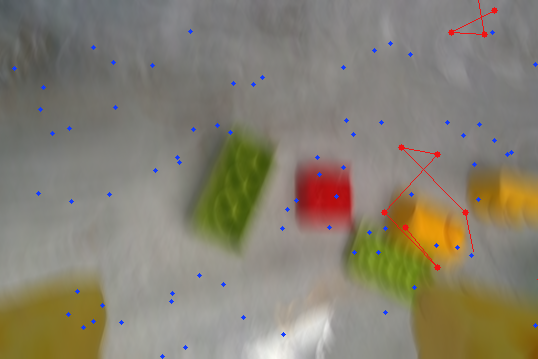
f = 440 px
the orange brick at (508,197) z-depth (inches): 12.3
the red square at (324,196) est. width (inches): 1.4
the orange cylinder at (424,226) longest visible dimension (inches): 2.1
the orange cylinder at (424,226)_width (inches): 1.2
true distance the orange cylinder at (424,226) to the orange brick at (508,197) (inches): 3.1
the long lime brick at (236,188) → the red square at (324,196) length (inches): 2.3
